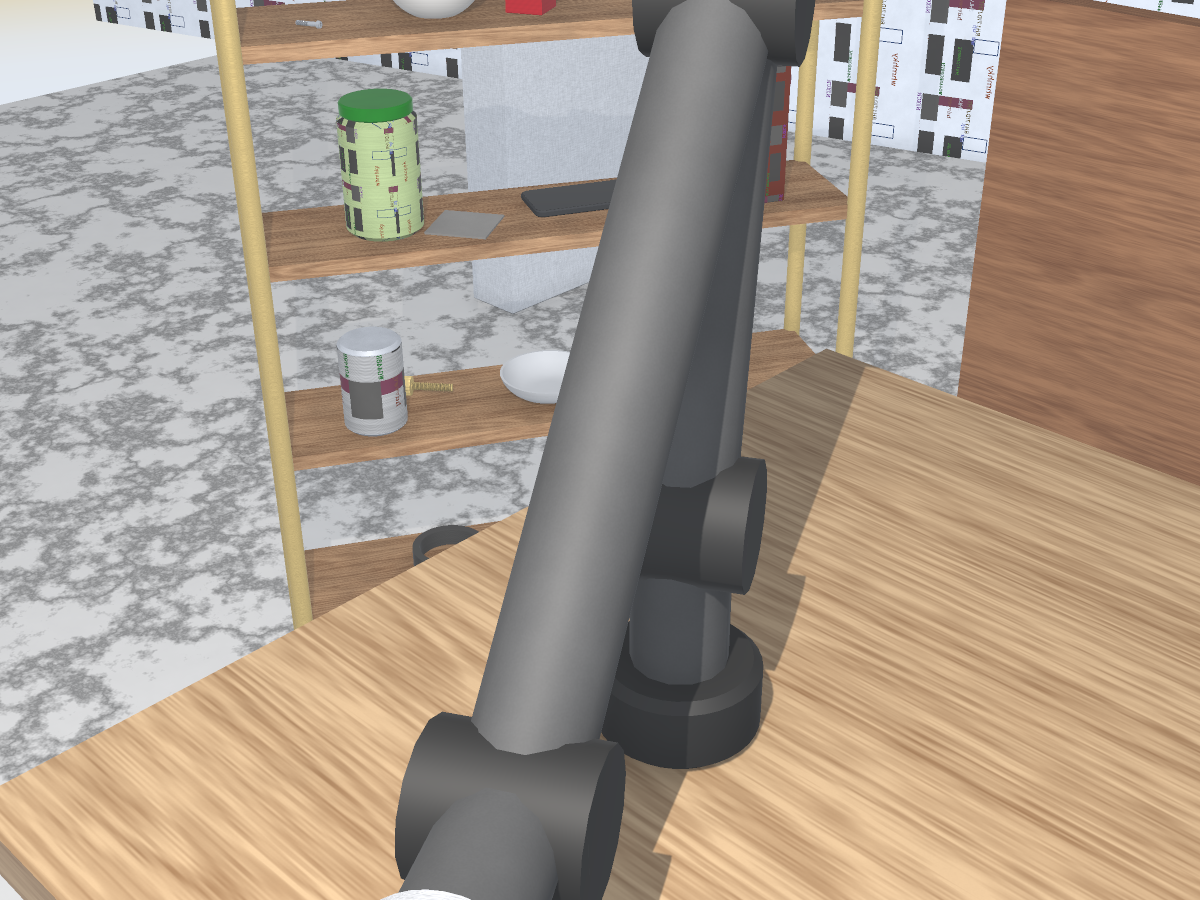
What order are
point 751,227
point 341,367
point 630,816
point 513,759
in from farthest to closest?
point 341,367 → point 630,816 → point 751,227 → point 513,759

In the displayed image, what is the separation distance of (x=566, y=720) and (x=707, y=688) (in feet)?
0.52

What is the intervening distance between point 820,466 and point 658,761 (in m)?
0.27

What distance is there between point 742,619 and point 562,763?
0.880 feet

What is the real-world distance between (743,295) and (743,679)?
0.16 meters

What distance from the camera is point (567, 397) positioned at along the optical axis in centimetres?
48.8

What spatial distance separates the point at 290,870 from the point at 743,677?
19.2cm

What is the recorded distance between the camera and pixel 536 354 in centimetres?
187.2

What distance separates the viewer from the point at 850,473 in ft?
2.69

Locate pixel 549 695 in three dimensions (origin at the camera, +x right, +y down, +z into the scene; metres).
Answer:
(-0.015, 0.075, 0.455)

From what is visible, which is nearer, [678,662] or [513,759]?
[513,759]

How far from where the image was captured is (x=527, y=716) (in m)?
0.45

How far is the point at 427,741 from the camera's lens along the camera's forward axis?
0.46m

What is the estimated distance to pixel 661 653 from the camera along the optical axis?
60.0cm

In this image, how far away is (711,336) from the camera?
55.3 centimetres

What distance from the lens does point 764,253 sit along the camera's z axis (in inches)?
137.37

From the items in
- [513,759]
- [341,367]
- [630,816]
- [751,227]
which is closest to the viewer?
[513,759]

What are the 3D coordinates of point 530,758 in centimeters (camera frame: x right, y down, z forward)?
(-2.1, 9.2, 44.9)

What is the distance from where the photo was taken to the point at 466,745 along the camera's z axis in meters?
0.45

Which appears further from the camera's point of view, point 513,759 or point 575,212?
point 575,212

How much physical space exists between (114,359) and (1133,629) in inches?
104.33

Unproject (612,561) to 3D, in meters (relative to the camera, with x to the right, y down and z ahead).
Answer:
(0.004, 0.035, 0.470)
